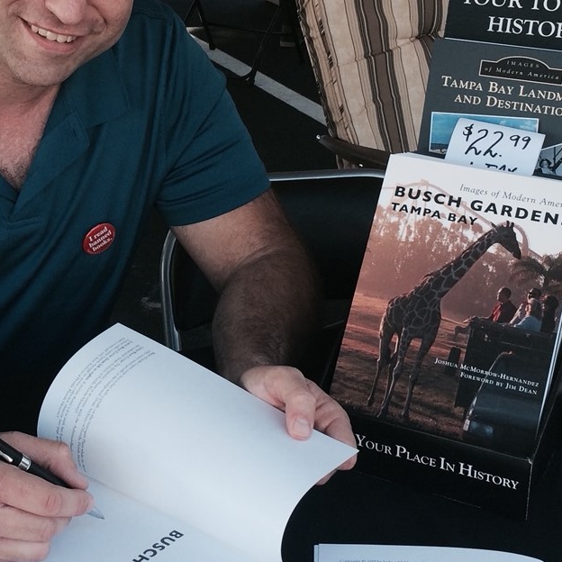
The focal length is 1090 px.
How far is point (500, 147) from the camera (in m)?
1.18
